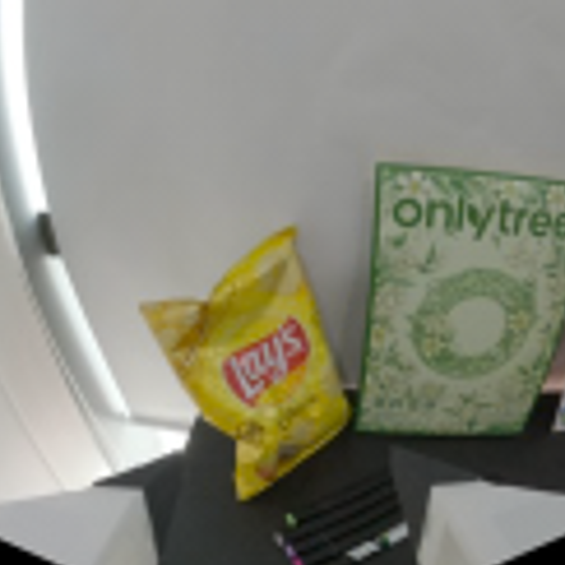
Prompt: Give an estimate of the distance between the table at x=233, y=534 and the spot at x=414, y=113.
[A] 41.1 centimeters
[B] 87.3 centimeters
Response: [A]

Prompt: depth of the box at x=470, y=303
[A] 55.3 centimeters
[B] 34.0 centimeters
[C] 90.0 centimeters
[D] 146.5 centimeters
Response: [B]

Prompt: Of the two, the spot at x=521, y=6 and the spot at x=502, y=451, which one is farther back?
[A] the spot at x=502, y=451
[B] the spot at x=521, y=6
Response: [A]

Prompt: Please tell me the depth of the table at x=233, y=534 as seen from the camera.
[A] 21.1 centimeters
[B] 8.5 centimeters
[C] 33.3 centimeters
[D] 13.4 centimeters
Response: [C]

